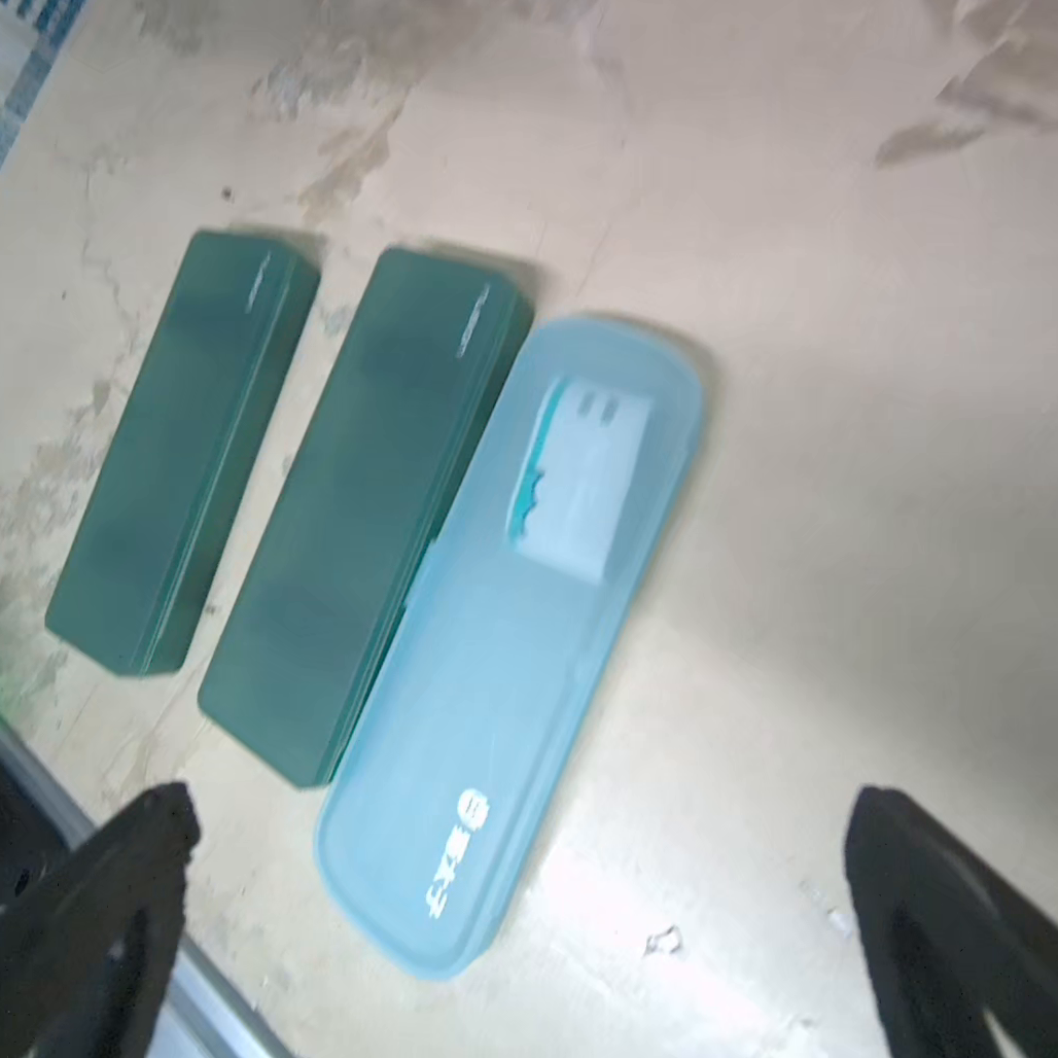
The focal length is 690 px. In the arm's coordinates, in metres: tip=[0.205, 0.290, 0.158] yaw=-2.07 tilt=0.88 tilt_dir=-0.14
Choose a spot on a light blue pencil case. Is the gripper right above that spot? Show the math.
Light blue pencil case: pixel (534, 566)
Going straight down, the gripper lands at: (701, 766)
Gap right in the image ≈ -0.050 m
Gap up in the image ≈ 0.060 m
Image right, in the arm's axes = (cos(yaw), sin(yaw)) = (cos(-2.07), sin(-2.07)) = (-0.479, -0.878)
Image up, in the arm's axes = (-sin(yaw), cos(yaw)) = (0.878, -0.479)
Move = gap right × image right + gap up × image up = -0.050 × (-0.479, -0.878) + 0.060 × (0.878, -0.479) = (0.077, 0.015) m
Goal = tip + move = (0.205, 0.290) + (0.077, 0.015) = (0.282, 0.305) m
Length of the move = √(0.077² + 0.015²) = 0.078 m
Lined up (within 0.02 m)? 0.078 ≥ 0.02, so no
